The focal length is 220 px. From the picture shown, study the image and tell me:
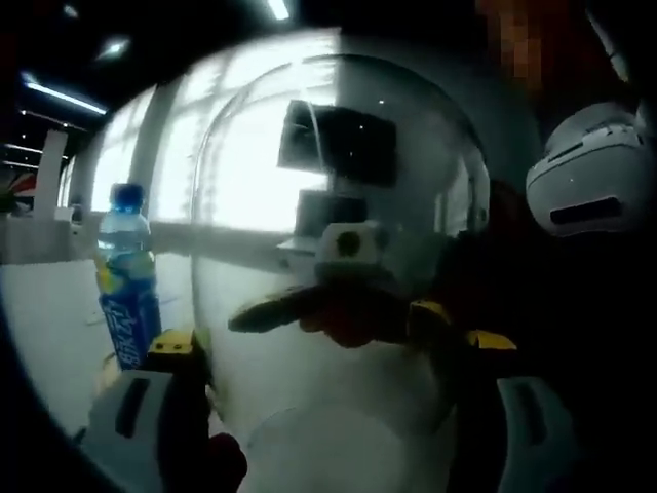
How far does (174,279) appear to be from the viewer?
0.58 metres

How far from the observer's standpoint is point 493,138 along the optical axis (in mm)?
1034

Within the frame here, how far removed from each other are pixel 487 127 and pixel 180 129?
260.6 cm

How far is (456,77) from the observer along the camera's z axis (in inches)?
42.96

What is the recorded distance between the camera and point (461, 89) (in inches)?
41.83

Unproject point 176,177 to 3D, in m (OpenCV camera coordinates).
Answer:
(-1.446, -0.556, 1.545)

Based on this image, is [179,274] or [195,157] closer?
[179,274]

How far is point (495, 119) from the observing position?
102.8 centimetres

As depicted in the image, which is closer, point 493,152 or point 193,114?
point 493,152

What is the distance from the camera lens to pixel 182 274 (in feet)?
2.18

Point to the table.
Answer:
(51, 329)

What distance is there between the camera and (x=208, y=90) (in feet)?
4.97

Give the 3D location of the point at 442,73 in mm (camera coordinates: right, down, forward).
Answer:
(800, -1213, 1109)

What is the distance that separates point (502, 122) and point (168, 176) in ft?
9.21

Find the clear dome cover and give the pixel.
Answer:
(339,205)

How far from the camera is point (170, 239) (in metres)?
1.51

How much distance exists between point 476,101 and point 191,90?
2.65 m

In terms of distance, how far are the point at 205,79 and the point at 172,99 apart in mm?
506
